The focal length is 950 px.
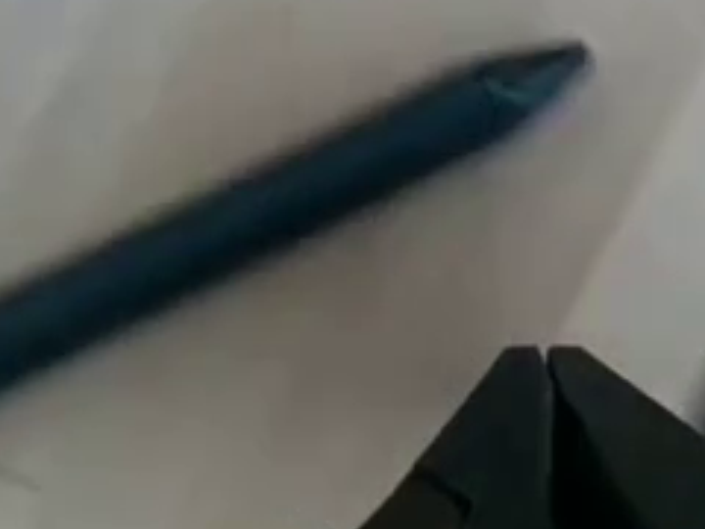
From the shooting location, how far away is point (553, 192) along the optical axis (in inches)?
4.31

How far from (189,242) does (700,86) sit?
6.2 cm

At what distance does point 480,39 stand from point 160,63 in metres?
0.035

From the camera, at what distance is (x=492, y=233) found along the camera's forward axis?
109mm

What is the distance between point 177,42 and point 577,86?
0.045 m

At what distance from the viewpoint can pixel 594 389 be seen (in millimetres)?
92

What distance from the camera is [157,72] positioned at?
4.02 inches

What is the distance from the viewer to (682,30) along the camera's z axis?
0.108 metres

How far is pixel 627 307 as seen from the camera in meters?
0.113

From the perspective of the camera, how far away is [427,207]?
10.8cm

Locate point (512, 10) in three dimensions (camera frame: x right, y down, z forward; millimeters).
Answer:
(18, -29, 105)

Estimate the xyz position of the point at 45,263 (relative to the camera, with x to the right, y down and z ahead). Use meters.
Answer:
(-0.032, 0.000, 0.104)

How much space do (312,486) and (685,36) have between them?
0.068 metres

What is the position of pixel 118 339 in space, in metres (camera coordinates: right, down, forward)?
(-0.025, 0.008, 0.107)

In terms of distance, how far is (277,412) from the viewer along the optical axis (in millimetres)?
110

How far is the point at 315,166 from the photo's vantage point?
0.339 ft

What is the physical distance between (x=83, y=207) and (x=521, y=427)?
0.170 ft

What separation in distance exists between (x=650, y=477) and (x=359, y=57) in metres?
0.055
